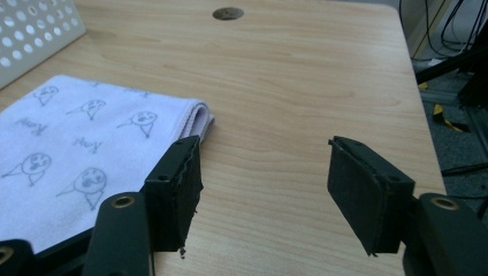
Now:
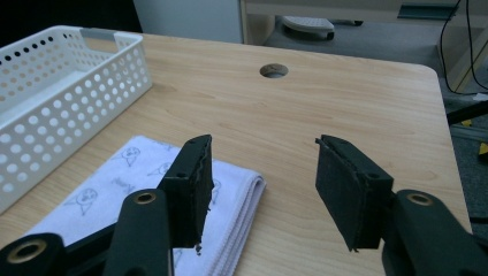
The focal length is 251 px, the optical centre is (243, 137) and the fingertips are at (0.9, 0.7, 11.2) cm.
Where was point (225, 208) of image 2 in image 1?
[161, 139]
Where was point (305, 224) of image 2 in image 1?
[259, 157]
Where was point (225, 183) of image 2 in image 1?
[161, 115]
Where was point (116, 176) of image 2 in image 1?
[23, 116]
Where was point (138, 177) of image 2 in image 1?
[53, 116]
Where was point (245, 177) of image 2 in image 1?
[186, 105]
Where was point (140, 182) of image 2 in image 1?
[56, 121]
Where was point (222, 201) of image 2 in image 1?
[158, 134]
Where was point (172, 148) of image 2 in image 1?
[99, 85]
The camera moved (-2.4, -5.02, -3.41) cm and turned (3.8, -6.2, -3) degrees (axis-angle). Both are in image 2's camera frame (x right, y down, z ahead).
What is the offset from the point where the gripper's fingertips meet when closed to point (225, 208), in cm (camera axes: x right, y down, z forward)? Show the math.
Match in image 1: (161, 139)
Lens distortion: small
Corrected for the turn = (161, 139) rotated by (-3.8, 6.2, 3) degrees = (190, 152)
Parallax in y = 152 − 208 = -56 px
Pixels from centre = 152 − 137 = 15 px
Depth = (focal length × move down − pixels from centre × move ahead) ÷ parallax = (251 × (-5.02) − 15 × (-3.41)) ÷ (-56) = (-1260.02 − (-51.15)) ÷ (-56) = -1208.87 ÷ (-56) = 21.6 cm
Right of the camera = (x − centre x) × depth ÷ focal length = (225 − 243) × 21.6 ÷ 251 = -1.5 cm
Down from the camera = (y − centre y) × depth ÷ focal length = (208 − 137) × 21.6 ÷ 251 = 6.1 cm
From the fingertips = (right, down, depth) − fingertips = (-1.5, 6.1, 21.6) − (0.9, 0.7, 11.2) = (-2.4, 5.4, 10.4) cm
Between the fingers? no
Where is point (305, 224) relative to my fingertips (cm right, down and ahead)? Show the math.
Match in image 1: (259, 157)
Lens distortion: small
Corrected for the turn = (259, 157) rotated by (-3.8, 6.2, 3) degrees = (285, 176)
Parallax in y = 176 − 224 = -48 px
Pixels from centre = 176 − 137 = 39 px
Depth = (focal length × move down − pixels from centre × move ahead) ÷ parallax = (251 × (-5.02) − 39 × (-3.41)) ÷ (-48) = (-1260.02 − (-132.99)) ÷ (-48) = -1127.03 ÷ (-48) = 23.5 cm
Right of the camera = (x − centre x) × depth ÷ focal length = (305 − 243) × 23.5 ÷ 251 = 5.8 cm
Down from the camera = (y − centre y) × depth ÷ focal length = (224 − 137) × 23.5 ÷ 251 = 8.1 cm
From the fingertips = (right, down, depth) − fingertips = (5.8, 8.1, 23.5) − (0.9, 0.7, 11.2) = (4.9, 7.4, 12.3) cm
Between the fingers? no
